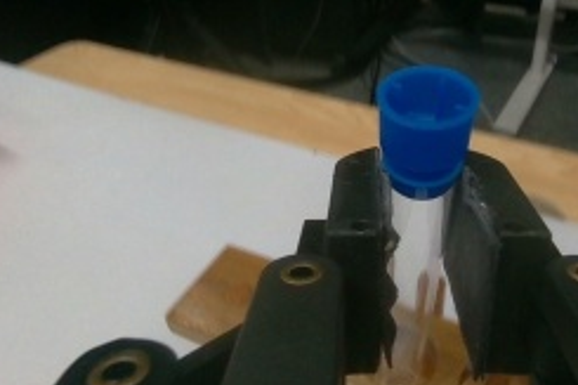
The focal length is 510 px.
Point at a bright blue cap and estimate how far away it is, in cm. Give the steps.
Pixel: (430, 98)
Edge pixels: (428, 67), (428, 197)
Size in the image = 197 - 67 = 130 px
Physical size ~ 2.0 cm
Depth = focal length * physical size / size in the image = 510 * 2.0 / 130 = 7.8 cm
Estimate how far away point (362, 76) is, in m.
1.759
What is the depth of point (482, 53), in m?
1.847
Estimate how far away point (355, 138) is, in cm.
42.1
